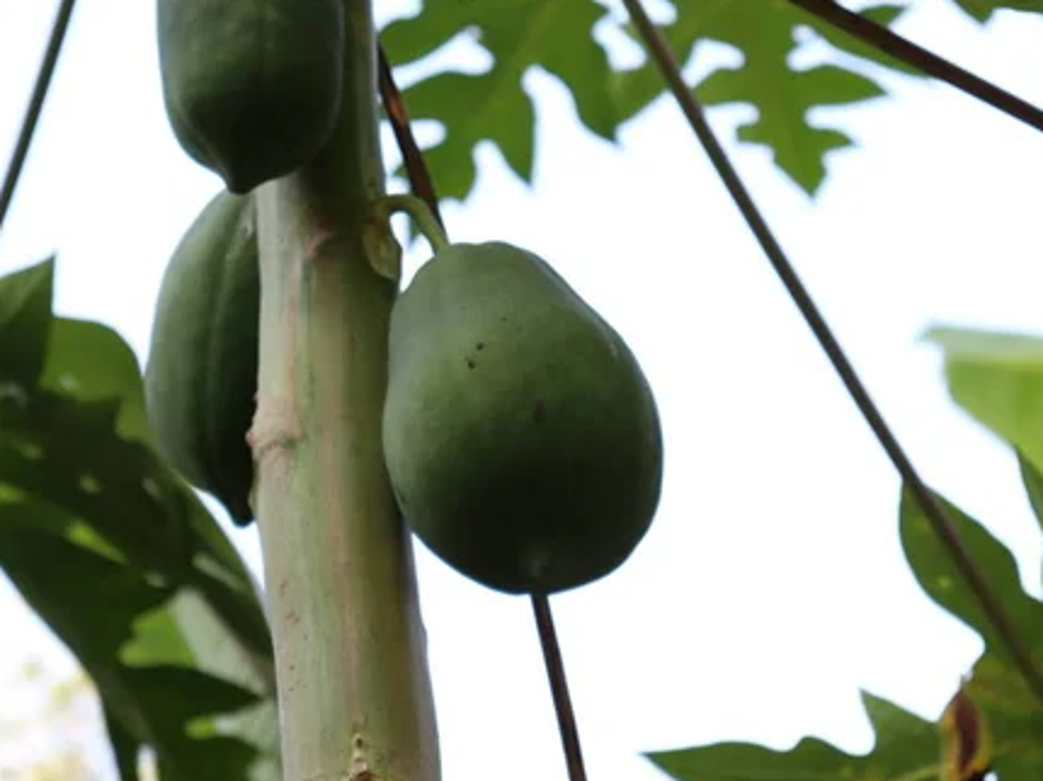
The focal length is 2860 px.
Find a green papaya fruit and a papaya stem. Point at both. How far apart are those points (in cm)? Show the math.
Green papaya fruit: pixel (517, 423), depth: about 127.6 cm
Papaya stem: pixel (825, 333), depth: about 161.2 cm
Difference in the image plane: about 19.2 cm
Depth difference = 161.2 - 127.6 = 33.6 cm
Distance = sqrt(difference in the image plane^2 + depth difference^2) = sqrt(19.2^2 + 33.6^2) = 38.7 cm
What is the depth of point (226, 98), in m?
1.326
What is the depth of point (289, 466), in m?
1.314
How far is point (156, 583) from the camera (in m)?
1.883
